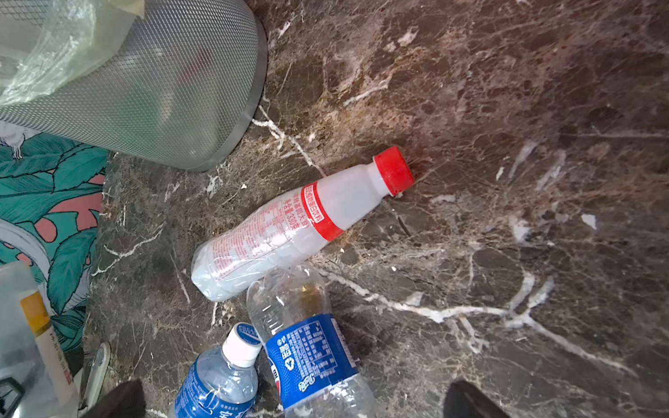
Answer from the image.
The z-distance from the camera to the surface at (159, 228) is 43 centimeters.
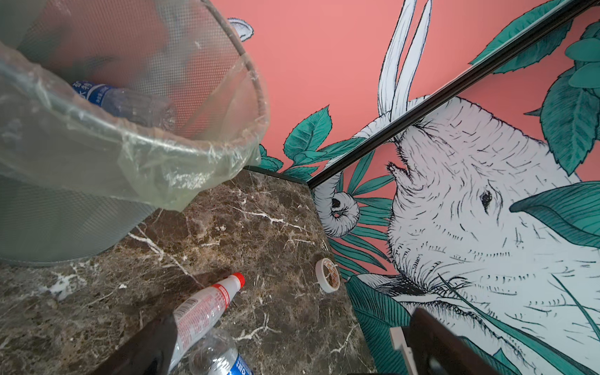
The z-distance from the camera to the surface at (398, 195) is 82 centimeters.
